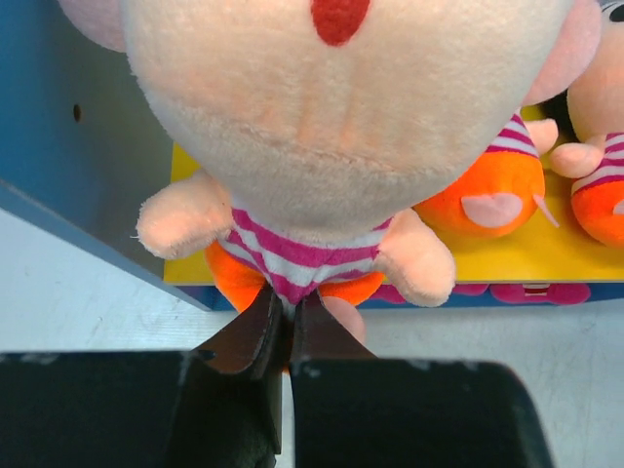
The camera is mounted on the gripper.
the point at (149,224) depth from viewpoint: 10.3 cm.
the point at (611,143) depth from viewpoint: 24.1 cm.
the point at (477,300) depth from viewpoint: 53.8 cm.
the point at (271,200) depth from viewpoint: 9.2 cm.
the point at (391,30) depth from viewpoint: 6.7 cm.
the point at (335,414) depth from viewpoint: 3.1 cm.
